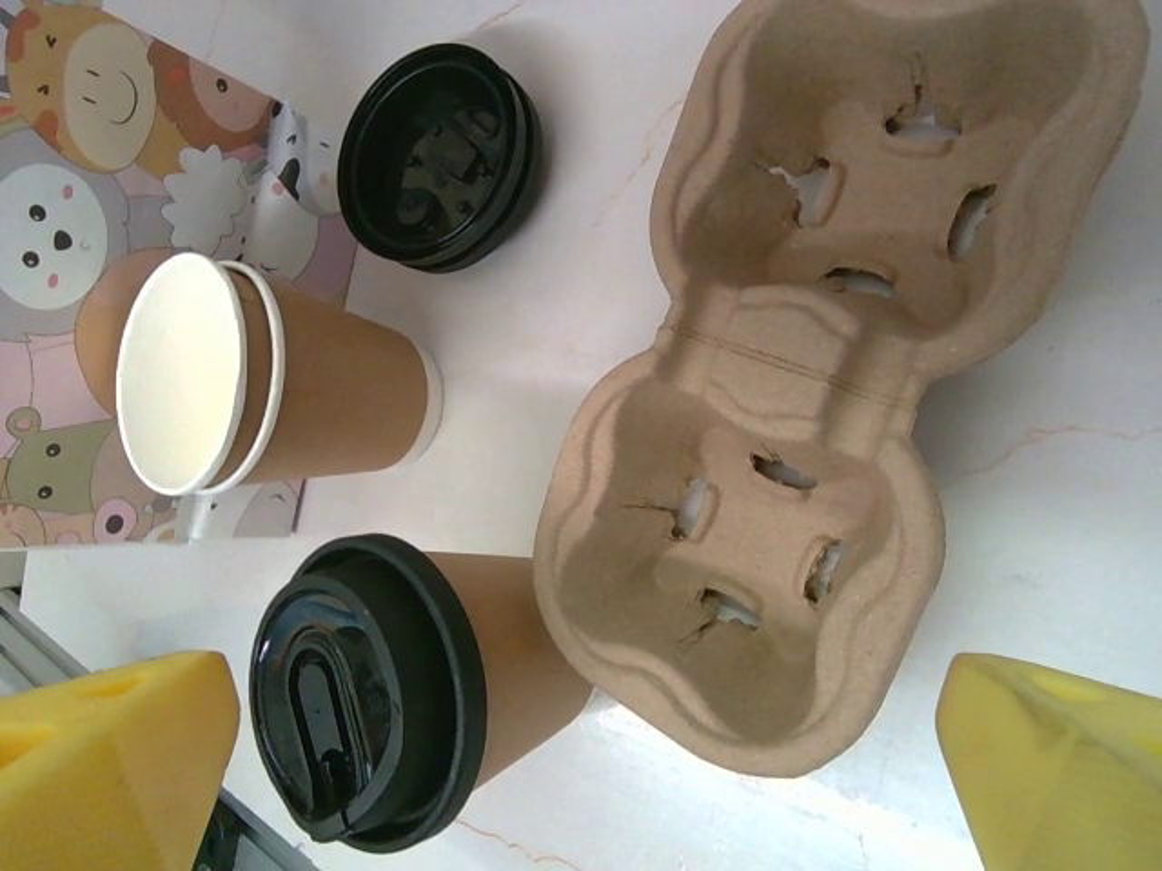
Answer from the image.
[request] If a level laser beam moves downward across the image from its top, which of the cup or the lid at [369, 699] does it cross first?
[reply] the cup
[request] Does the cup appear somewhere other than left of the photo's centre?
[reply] no
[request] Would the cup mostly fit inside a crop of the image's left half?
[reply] yes
